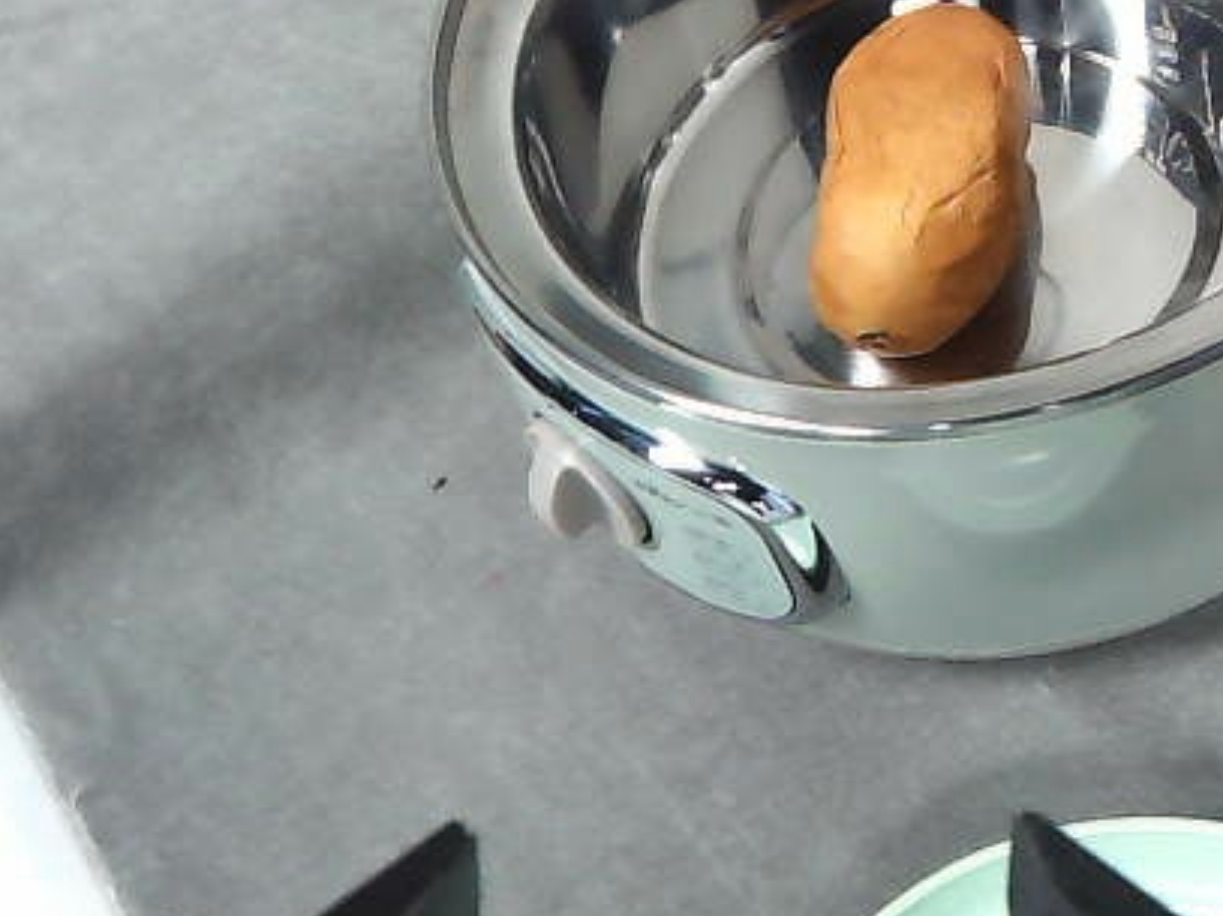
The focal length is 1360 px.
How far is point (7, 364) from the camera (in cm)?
51.4
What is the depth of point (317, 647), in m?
0.427
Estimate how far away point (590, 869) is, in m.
0.374
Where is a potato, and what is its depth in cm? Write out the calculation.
Location: (930, 109)
Opposite edges: (908, 355), (949, 3)
Apparent size = sqrt((949 - 908)**2 + (355 - 3)**2) = 354 px
True size ~ 8.9 cm
Distance = focal length * true size / apparent size = 1360 * 8.9 / 354 = 34.2 cm
